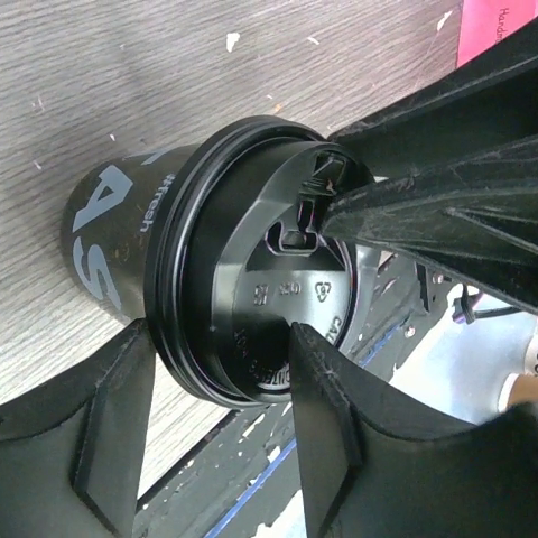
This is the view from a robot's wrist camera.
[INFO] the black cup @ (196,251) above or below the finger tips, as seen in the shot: above
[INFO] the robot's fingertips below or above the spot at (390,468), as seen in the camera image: above
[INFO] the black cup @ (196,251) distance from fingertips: 32 mm
